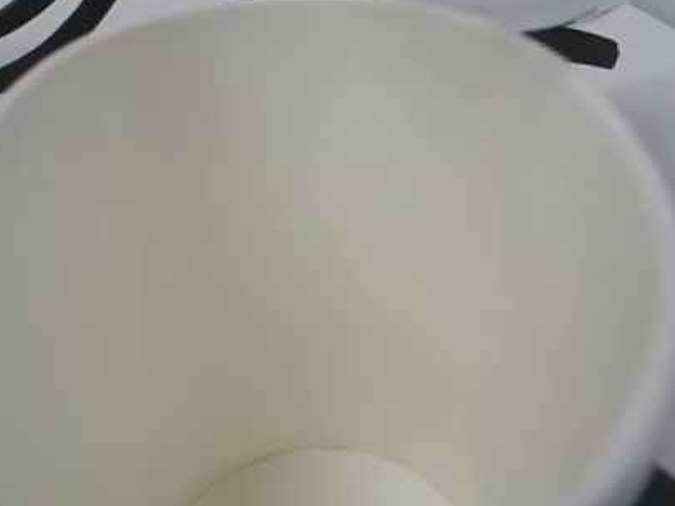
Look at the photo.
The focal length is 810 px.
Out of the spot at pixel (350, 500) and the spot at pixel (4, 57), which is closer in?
The closer one is the spot at pixel (350, 500).

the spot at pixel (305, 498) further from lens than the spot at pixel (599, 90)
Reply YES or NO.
NO

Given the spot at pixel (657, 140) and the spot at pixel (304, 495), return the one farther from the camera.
Looks like the spot at pixel (657, 140).

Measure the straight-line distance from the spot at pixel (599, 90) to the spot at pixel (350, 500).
Approximately 256 mm.

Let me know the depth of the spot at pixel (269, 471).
It's roughly 191 mm from the lens.

